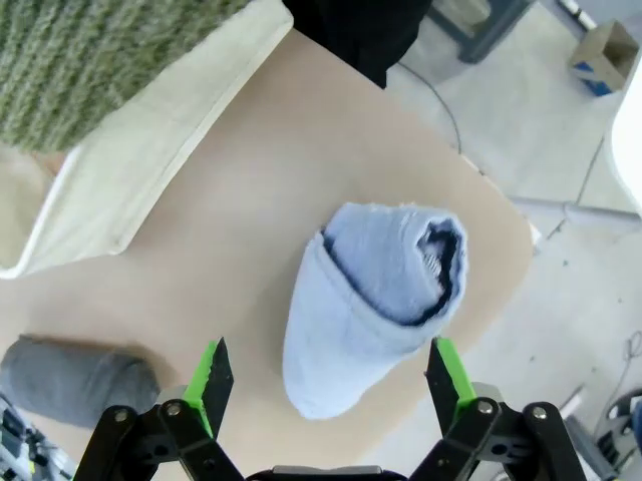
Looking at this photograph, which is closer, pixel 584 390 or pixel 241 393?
pixel 241 393

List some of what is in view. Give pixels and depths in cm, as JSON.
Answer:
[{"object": "dark grey terry roll", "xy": [75, 382], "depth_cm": 26.9}, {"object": "periwinkle-blue terry cone towel", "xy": [361, 311], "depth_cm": 16.0}]

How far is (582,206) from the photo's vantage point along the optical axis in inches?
26.84

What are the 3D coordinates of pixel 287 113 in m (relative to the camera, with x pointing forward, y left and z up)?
(0.294, 0.030, 0.115)

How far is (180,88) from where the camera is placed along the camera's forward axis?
0.682ft

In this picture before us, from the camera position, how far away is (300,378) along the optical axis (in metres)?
0.27

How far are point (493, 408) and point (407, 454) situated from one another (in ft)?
5.13

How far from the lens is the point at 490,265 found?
0.31m

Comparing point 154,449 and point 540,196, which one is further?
point 540,196

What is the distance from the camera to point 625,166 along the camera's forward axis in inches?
11.98

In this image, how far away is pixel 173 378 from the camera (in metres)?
0.34

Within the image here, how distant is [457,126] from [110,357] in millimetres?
1196

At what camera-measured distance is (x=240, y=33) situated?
0.22 m

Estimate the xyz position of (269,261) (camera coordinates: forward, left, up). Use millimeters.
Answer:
(315, 46, -10)

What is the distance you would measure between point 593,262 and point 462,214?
134.4 centimetres

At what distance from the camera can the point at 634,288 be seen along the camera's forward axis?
123.1 centimetres

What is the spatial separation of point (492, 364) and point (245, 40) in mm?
1412

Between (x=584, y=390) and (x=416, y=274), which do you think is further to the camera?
(x=584, y=390)
